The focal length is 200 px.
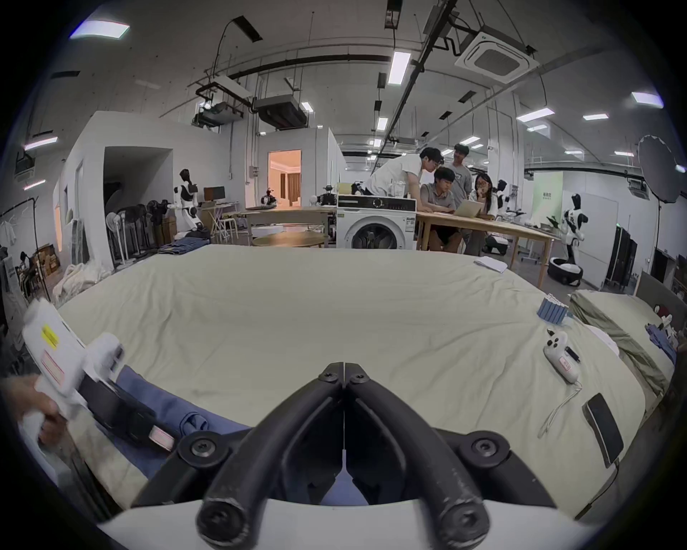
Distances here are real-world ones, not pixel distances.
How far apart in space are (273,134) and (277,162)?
992 mm

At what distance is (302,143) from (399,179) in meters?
5.098

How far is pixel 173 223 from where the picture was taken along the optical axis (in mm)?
3581

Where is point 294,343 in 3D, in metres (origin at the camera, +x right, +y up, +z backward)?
(-0.089, -0.124, -0.351)

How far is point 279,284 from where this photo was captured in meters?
0.580

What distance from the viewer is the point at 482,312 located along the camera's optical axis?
44.5 centimetres

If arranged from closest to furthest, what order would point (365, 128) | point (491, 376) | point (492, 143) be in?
point (491, 376) < point (492, 143) < point (365, 128)

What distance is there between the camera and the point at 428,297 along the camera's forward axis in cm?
52.4

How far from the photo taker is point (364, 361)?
0.314m

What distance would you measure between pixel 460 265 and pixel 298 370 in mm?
811

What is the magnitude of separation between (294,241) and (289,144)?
211.06 inches

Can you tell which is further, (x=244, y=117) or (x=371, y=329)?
(x=244, y=117)

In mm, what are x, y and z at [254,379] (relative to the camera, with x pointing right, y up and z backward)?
(-135, -158, -263)

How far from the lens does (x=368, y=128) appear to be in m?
7.206

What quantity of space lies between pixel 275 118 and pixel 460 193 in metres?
5.073

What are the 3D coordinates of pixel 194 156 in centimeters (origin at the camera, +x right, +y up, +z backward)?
(-385.9, 306.1, -373.6)

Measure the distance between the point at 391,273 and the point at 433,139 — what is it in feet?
31.679

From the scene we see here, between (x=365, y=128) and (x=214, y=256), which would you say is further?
(x=365, y=128)

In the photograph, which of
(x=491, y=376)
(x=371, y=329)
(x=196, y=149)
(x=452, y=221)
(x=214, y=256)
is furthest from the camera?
(x=196, y=149)

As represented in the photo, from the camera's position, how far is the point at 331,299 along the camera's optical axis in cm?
51.1

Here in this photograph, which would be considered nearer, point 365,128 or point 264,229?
point 264,229

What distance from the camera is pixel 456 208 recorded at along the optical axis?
209.4 centimetres

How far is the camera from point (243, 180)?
203.63 inches
